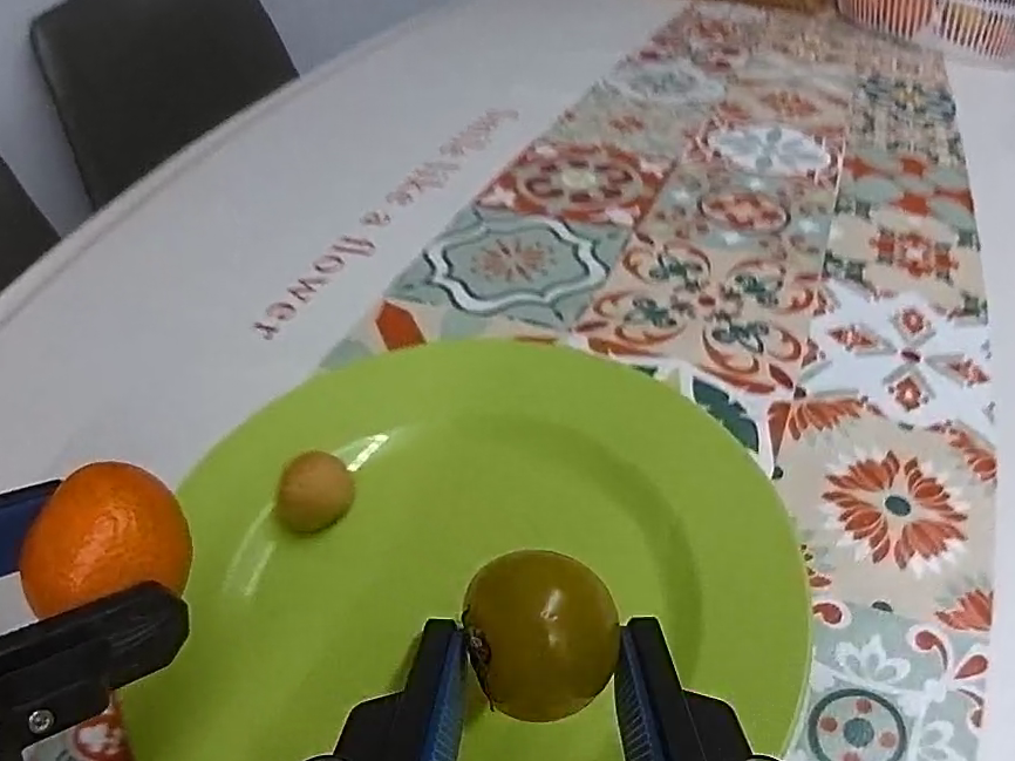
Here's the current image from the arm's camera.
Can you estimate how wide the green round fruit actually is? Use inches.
About 1.0 inches
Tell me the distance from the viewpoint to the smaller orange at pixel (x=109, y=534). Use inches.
About 4.9 inches
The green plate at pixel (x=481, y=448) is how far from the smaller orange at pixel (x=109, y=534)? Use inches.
About 6.2 inches
